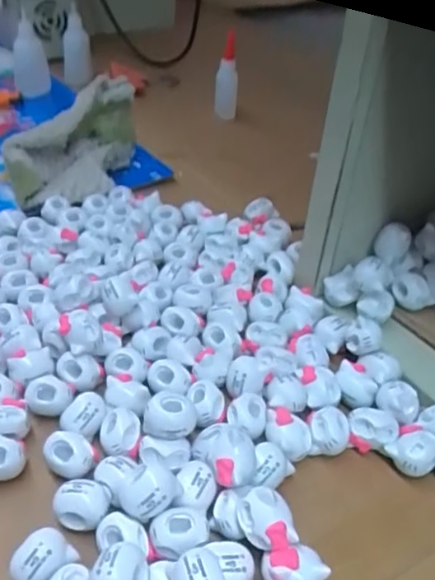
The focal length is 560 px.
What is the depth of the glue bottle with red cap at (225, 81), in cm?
64.1
